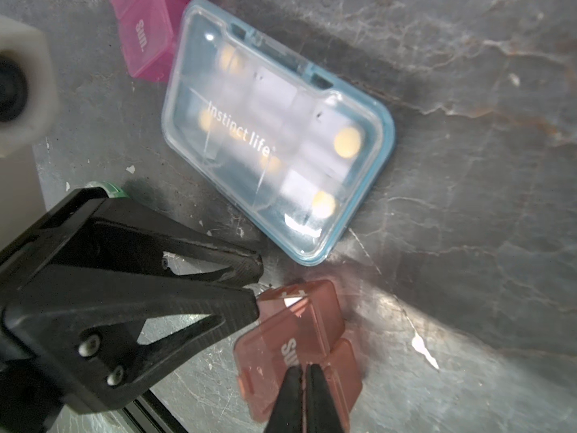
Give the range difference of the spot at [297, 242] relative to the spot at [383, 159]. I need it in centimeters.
2.6

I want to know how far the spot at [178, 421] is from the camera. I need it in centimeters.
24.7

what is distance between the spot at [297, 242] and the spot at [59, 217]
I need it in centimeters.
11.7

